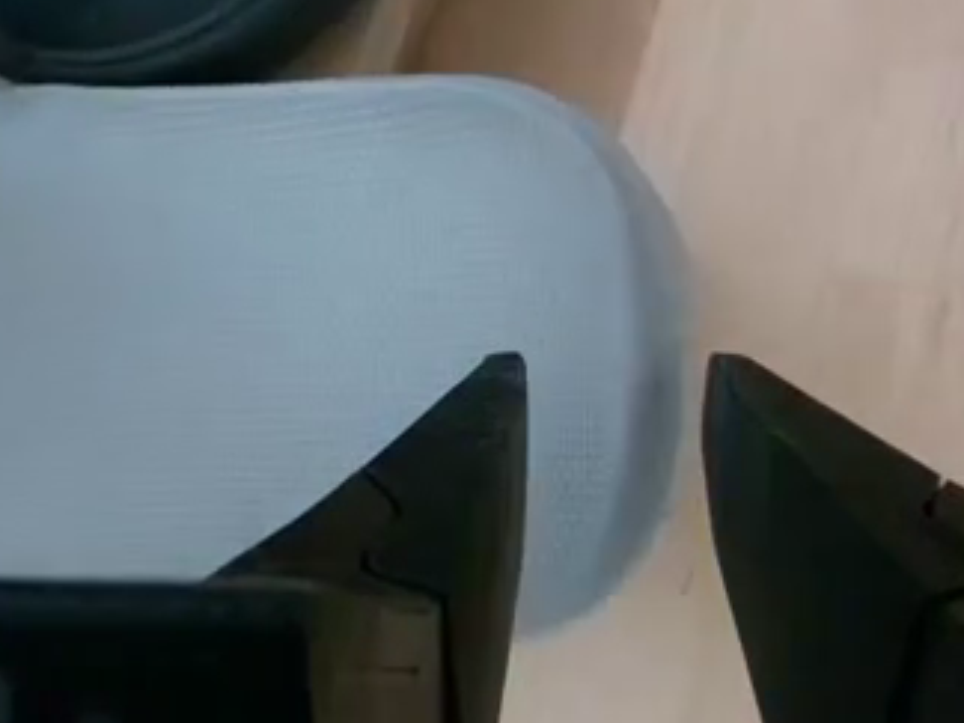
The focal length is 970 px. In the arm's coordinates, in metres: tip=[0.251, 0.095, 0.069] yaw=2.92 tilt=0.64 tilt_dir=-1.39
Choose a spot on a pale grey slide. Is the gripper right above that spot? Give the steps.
Pale grey slide: at (10, 331)
Going straight down, the gripper lands at: (621, 411)
Error right in the picture ~ -0.099 m
Error up in the picture ~ 0.013 m
Picture right, in the arm's axes = (cos(yaw), sin(yaw)) = (cos(2.92), sin(2.92)) = (-0.976, 0.220)
Picture up, in the arm's axes = (-sin(yaw), cos(yaw)) = (-0.220, -0.976)
Move = error right * picture right + error up * picture up = -0.099 * (-0.976, 0.220) + 0.013 * (-0.220, -0.976) = (0.094, -0.034) m
Goal = tip + move = (0.251, 0.095) + (0.094, -0.034) = (0.345, 0.061) m
Distance to move = sqrt(0.094**2 + (-0.034)**2) = 0.100 m
Lined up (within 0.02 m)? 0.100 >= 0.02, so no
